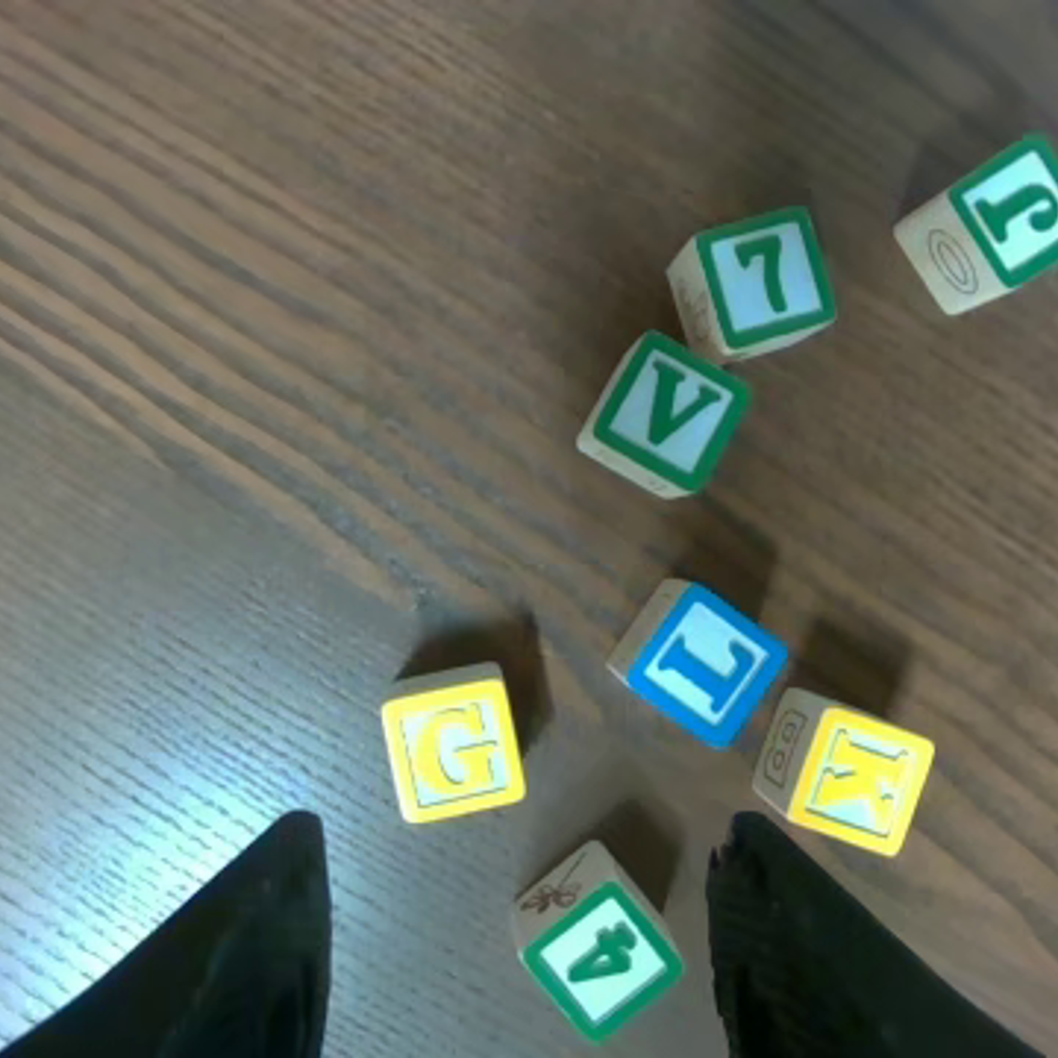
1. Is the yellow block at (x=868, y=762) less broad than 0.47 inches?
No
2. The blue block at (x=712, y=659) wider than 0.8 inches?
Yes
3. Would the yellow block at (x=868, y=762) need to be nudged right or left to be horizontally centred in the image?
left
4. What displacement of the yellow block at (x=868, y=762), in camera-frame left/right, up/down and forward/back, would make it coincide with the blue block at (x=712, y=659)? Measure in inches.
left by 1.5, up by 1.0, back by 0.1
